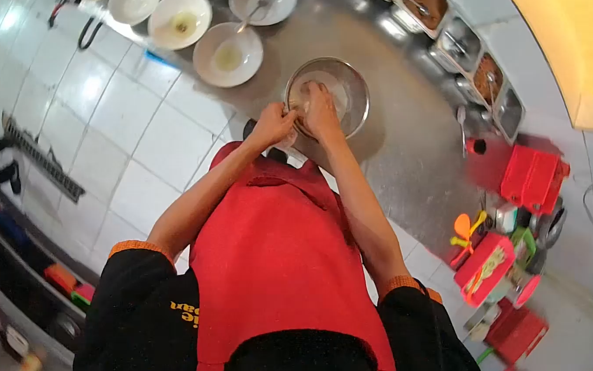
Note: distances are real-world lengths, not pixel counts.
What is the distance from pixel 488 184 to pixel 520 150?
19.8 cm

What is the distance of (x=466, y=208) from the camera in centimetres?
86.9

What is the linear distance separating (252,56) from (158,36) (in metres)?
0.269

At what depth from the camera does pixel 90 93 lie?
124.1cm

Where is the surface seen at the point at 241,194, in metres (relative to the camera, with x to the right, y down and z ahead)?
(-0.096, 0.015, 0.466)

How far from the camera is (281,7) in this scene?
0.561m

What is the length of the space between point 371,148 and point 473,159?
42.5 centimetres

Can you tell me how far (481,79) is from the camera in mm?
650

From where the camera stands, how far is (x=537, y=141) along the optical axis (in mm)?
686

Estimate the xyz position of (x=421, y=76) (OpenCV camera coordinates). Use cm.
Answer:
(39.1, -33.5, 72.4)

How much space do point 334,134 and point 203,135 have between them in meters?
1.090

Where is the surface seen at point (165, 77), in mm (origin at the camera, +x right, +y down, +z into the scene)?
(-737, -608, 1299)

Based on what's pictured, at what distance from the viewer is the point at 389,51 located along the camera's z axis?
2.273 ft

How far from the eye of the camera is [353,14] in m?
0.662

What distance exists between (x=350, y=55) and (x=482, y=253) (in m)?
0.956

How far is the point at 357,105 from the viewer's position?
65.2 centimetres

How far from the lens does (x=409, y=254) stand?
6.651 feet

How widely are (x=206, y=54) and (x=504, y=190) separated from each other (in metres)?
1.131
